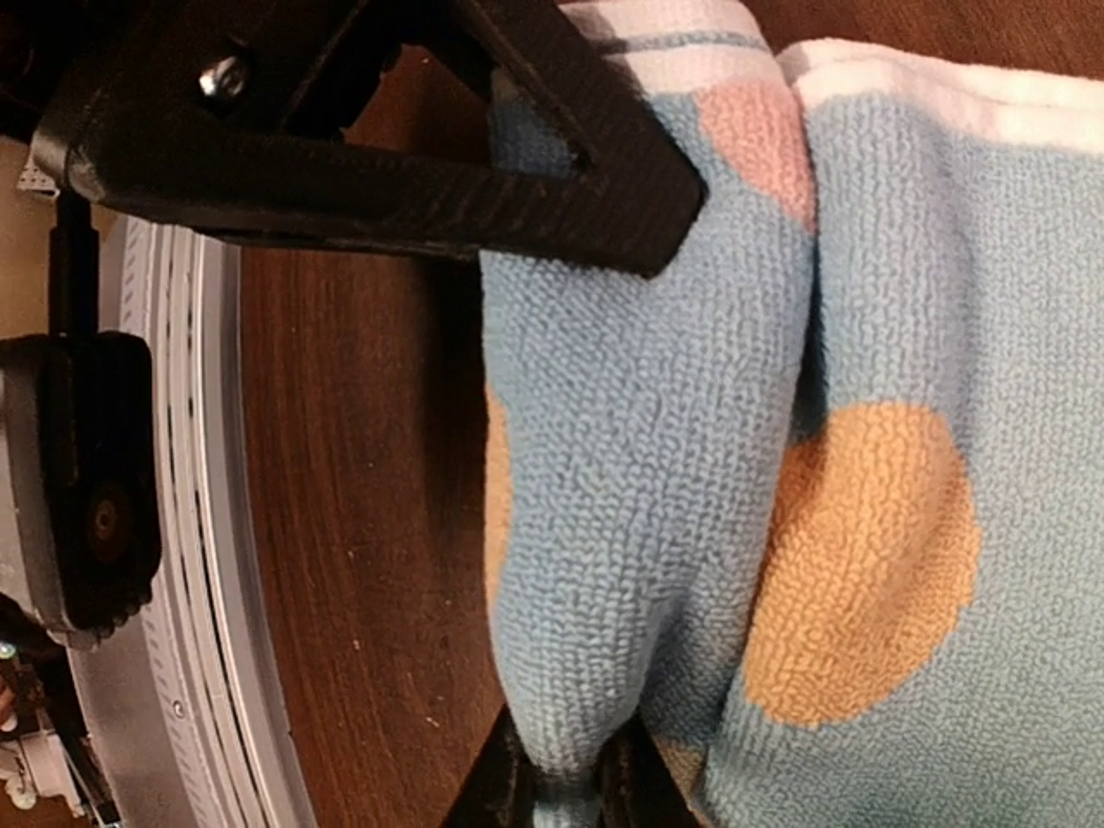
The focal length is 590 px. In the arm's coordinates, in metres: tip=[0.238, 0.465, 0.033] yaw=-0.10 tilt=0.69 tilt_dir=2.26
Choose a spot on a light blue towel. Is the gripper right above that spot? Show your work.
Light blue towel: at (796, 466)
Going straight down, the gripper lands at: (618, 685)
Error right in the image ~ 0.037 m
Error up in the image ~ 0.045 m
Image right, in the arm's axes = (cos(yaw), sin(yaw)) = (cos(-0.10), sin(-0.10)) = (0.995, -0.100)
Image up, in the arm's axes = (-sin(yaw), cos(yaw)) = (0.100, 0.995)
Move = error right * image right + error up * image up = 0.037 * (0.995, -0.100) + 0.045 * (0.100, 0.995) = (0.041, 0.041) m
Target = tip + move = (0.238, 0.465) + (0.041, 0.041) = (0.279, 0.506) m
Length of the move = sqrt(0.041**2 + 0.041**2) = 0.058 m
Lined up (within 0.02 m)? 0.058 >= 0.02, so no
